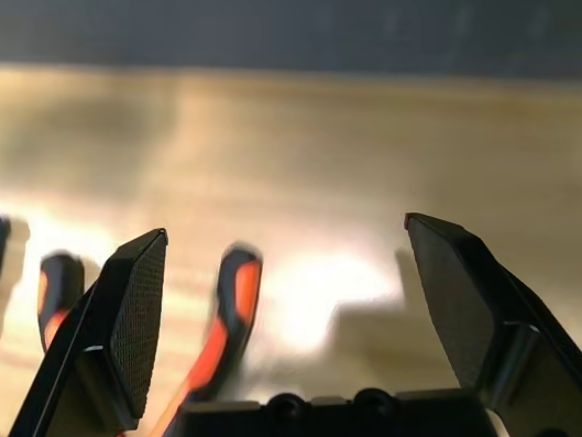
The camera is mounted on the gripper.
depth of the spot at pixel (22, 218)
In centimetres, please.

22.7 centimetres

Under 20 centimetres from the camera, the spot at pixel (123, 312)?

yes

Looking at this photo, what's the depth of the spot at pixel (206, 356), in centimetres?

18.3 centimetres

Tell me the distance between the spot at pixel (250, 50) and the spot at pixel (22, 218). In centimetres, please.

15.2 centimetres

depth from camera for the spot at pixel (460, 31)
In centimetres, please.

18.3 centimetres

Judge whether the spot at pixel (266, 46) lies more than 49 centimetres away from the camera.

no

